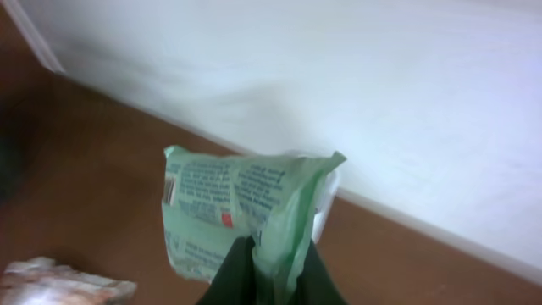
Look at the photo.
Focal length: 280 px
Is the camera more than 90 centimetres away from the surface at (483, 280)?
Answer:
no
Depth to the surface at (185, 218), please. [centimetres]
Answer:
11.4 centimetres
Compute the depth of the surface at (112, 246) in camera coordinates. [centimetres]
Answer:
45.5 centimetres
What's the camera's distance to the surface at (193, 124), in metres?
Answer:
0.647 metres
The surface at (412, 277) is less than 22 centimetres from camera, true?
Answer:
no
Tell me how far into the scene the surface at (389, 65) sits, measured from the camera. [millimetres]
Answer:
334 millimetres
